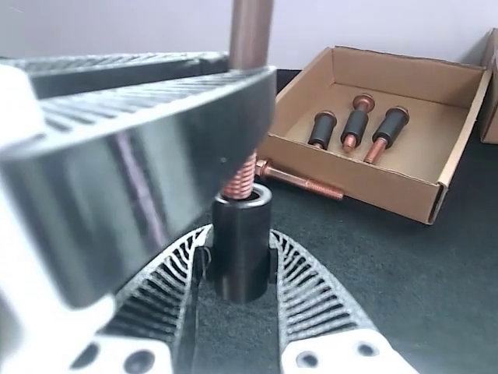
* **the black sleeve at (242, 226) grasp width:** 0.7 inches
* **depth of the box at (366, 183):** 10.4 inches
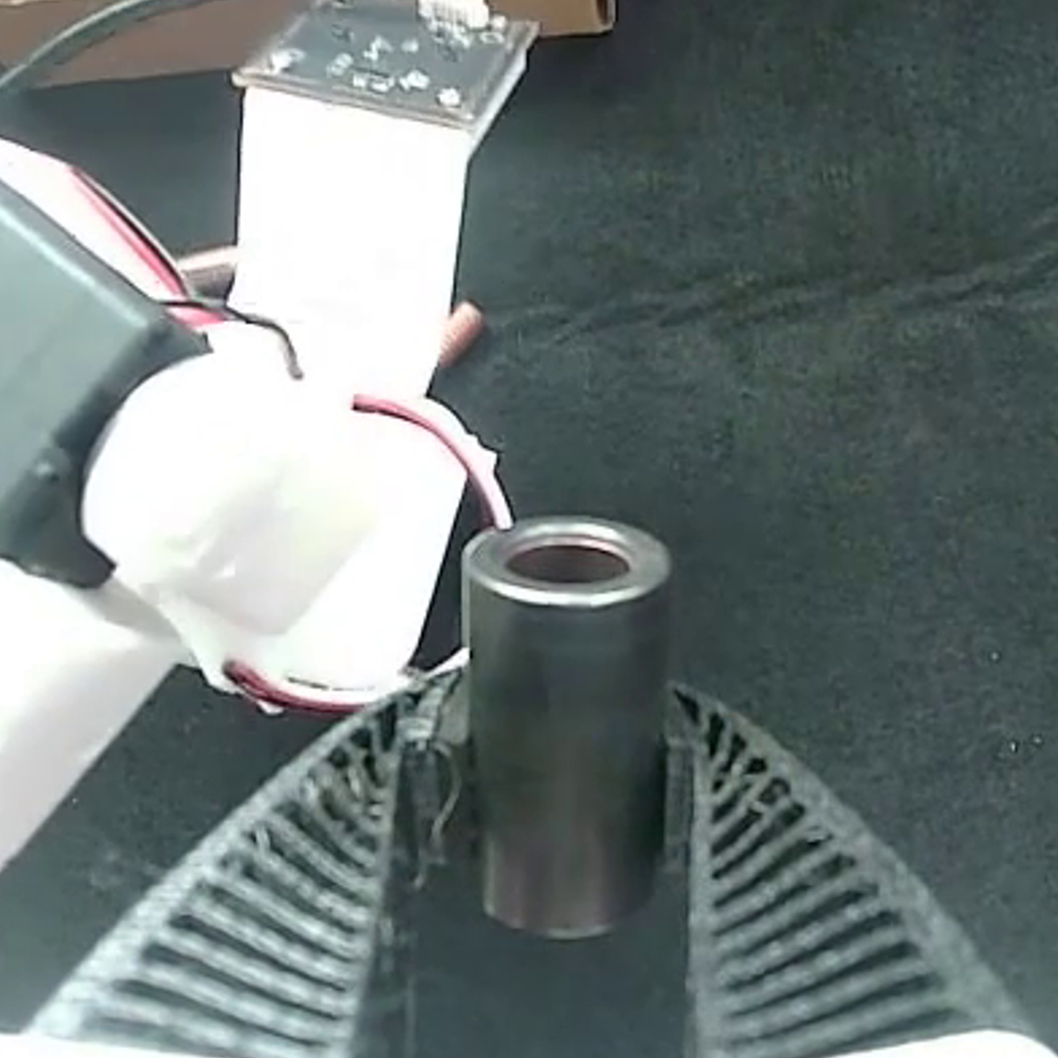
* **the dark sleeve at (568, 676) grasp width:** 0.7 inches
* **depth of the dark sleeve at (568, 676):** 4.3 inches
